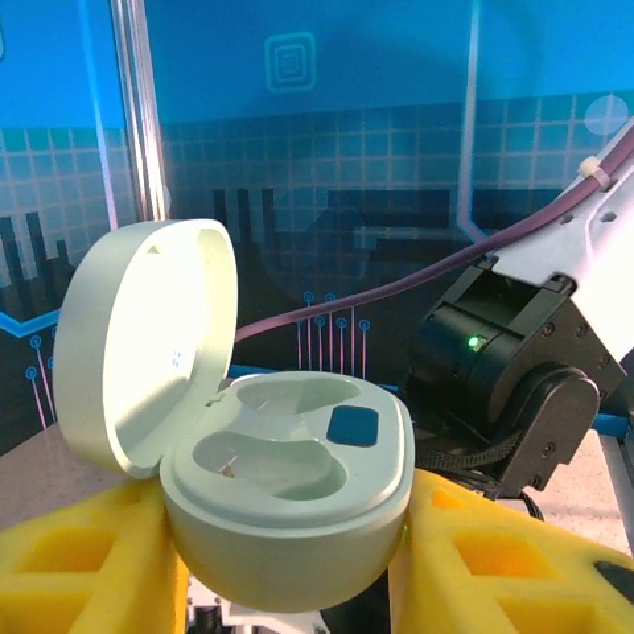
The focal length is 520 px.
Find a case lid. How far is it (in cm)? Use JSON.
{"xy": [141, 337], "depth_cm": 9.2}
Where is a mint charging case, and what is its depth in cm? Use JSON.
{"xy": [287, 482], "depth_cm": 7.7}
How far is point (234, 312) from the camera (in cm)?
11.8
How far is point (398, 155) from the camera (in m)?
0.71
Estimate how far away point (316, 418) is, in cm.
8.9
